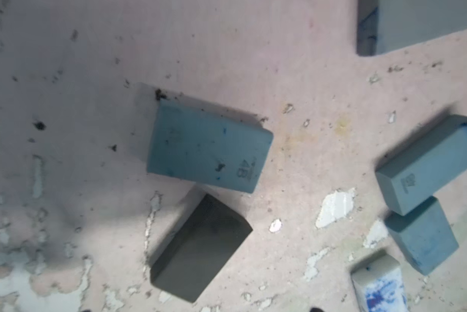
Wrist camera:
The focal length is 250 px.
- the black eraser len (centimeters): 4.4
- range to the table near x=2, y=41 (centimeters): 7.5
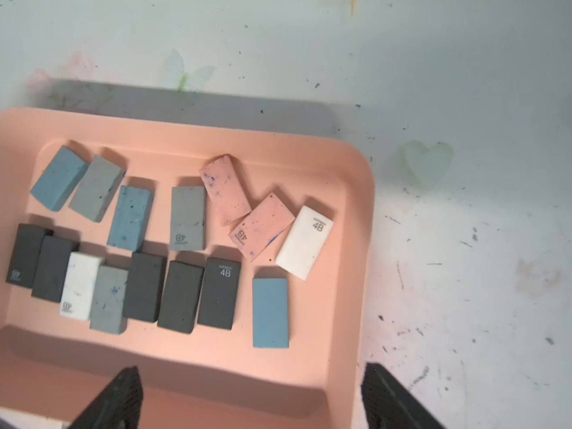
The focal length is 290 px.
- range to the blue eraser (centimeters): 20.6
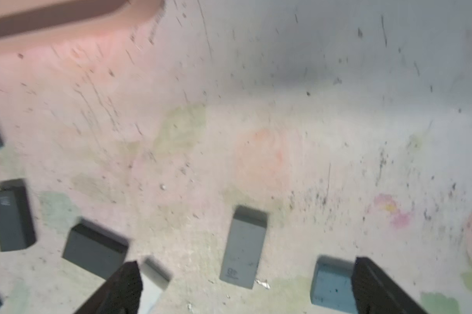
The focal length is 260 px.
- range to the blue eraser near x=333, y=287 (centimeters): 18.1
